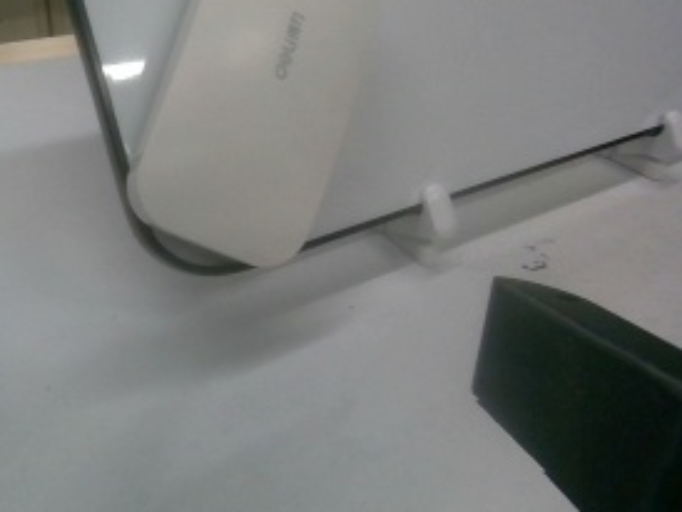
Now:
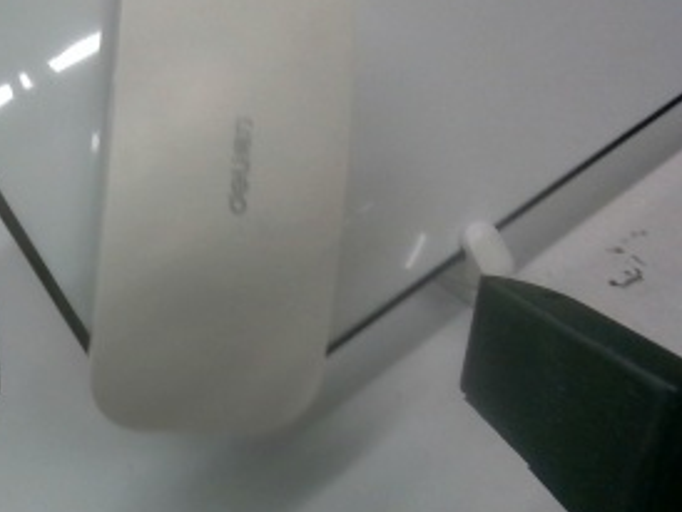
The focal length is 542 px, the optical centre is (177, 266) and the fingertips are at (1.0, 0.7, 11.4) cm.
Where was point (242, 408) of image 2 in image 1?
[242, 238]
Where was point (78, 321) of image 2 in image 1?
[124, 157]
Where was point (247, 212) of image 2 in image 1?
[287, 78]
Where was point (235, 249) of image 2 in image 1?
[265, 110]
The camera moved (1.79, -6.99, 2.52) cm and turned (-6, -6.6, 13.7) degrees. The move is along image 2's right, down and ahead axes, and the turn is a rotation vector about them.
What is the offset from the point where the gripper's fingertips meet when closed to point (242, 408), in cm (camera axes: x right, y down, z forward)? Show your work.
Same point in image 1: (242, 238)
Lens distortion: small
Without the rotation = (242, 238) rotated by (6, 6.6, -13.7) degrees = (291, 157)
Shift in y = 157 - 408 = -251 px
Pixels from centre = 157 - 266 = -109 px
Depth = (focal length × move down - pixels from centre × move ahead) / shift = (542 × (-6.99) - (-109) × 2.52) / (-251) = (-3788.58 - (-274.68)) / (-251) = -3513.9 / (-251) = 14.0 cm
Right of the camera = (x - centre x) × depth / focal length = (242 - 177) × 14.0 / 542 = 1.7 cm
Down from the camera = (y - centre y) × depth / focal length = (408 - 266) × 14.0 / 542 = 3.7 cm
Offset = (right, down, depth) - fingertips = (1.7, 3.7, 14.0) - (1.0, 0.7, 11.4) = (0.7, 3.0, 2.6) cm
Is that point where the fingertips would close? no
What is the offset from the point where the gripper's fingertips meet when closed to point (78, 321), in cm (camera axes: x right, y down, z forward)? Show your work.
Same point in image 1: (124, 157)
Lens distortion: small
Without the rotation = (124, 157) rotated by (6, 6.6, -13.7) degrees = (154, 107)
Shift in y = 107 - 321 = -214 px
Pixels from centre = 107 - 266 = -159 px
Depth = (focal length × move down - pixels from centre × move ahead) / shift = (542 × (-6.99) - (-159) × 2.52) / (-214) = (-3788.58 - (-400.68)) / (-214) = -3387.9 / (-214) = 15.8 cm
Right of the camera = (x - centre x) × depth / focal length = (78 - 177) × 15.8 / 542 = -2.9 cm
Down from the camera = (y - centre y) × depth / focal length = (321 - 266) × 15.8 / 542 = 1.6 cm
Offset = (right, down, depth) - fingertips = (-2.9, 1.6, 15.8) - (1.0, 0.7, 11.4) = (-3.9, 0.9, 4.4) cm
Is that point where the fingertips would close? no
